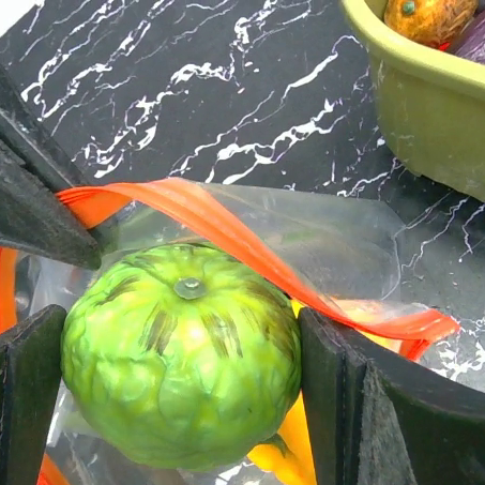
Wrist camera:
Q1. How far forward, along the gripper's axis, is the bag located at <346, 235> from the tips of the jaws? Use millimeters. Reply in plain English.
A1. Along the tool axis, the bag located at <346, 235> sits beyond the tool tip by 162 mm.

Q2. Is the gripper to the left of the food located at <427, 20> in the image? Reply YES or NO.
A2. YES

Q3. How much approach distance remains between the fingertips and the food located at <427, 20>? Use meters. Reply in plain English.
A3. The axial distance from the jaws to the food located at <427, 20> is 0.21 m.

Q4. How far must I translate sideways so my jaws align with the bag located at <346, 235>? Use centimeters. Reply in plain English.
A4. With respect to the gripper tips, the lateral displacement of the bag located at <346, 235> is 12 cm to the right.

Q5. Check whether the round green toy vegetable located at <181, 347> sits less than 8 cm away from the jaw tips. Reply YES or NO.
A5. YES

